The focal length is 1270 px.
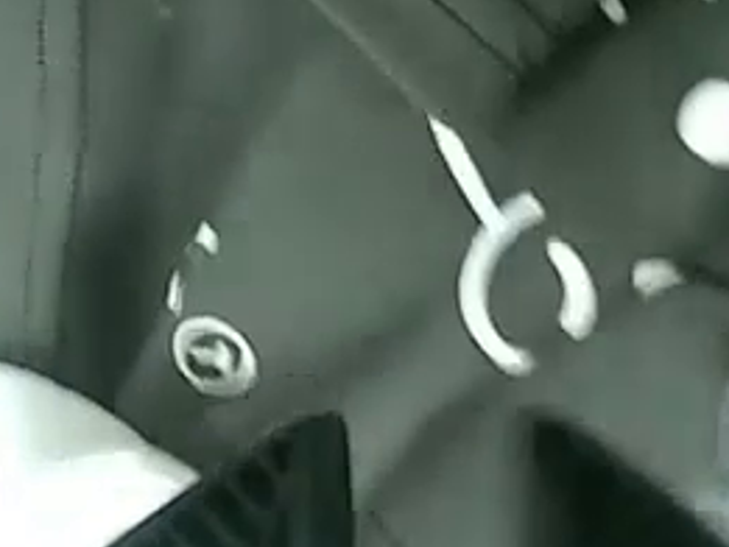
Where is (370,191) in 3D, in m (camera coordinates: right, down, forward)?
(0.001, -0.011, 0.174)

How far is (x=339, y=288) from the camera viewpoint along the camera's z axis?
17.8 centimetres

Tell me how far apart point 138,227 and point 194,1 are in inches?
1.31

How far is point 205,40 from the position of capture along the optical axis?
0.560 ft

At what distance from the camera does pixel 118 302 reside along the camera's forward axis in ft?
0.606

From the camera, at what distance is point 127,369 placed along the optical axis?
188 millimetres

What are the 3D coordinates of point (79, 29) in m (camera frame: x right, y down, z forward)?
(-0.038, -0.033, 0.171)

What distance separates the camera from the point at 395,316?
0.179 m

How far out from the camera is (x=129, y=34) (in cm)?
17.1

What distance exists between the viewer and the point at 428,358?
0.592 feet

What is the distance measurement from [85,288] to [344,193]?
0.041 m

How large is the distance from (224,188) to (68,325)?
0.032m

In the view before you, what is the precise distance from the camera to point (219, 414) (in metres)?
0.187

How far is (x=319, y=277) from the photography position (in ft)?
0.585

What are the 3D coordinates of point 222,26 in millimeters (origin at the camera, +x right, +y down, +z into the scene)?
(-19, -33, 170)

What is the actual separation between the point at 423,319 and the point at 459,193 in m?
0.019
